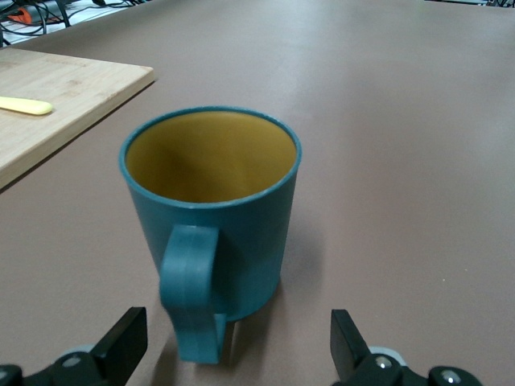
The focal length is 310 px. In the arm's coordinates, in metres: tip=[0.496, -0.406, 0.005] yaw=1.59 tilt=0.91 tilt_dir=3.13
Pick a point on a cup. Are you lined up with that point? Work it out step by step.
Cup: pixel (211, 211)
Going straight down, the gripper lands at: (240, 314)
Offset right in the image ~ -0.009 m
Offset up in the image ~ 0.000 m
Image right, in the arm's axes = (cos(yaw), sin(yaw)) = (cos(1.59), sin(1.59)) = (-0.019, 1.000)
Image up, in the arm's axes = (-sin(yaw), cos(yaw)) = (-1.000, -0.019)
Move = offset right * image right + offset up * image up = -0.009 * (-0.019, 1.000) + 0.000 * (-1.000, -0.019) = (0.000, -0.009) m
New position = tip + move = (0.496, -0.406) + (0.000, -0.009) = (0.496, -0.415) m
Length of the move = sqrt(0.000**2 + (-0.009)**2) = 0.009 m
Lined up (within 0.02 m)? 0.009 < 0.02, so yes
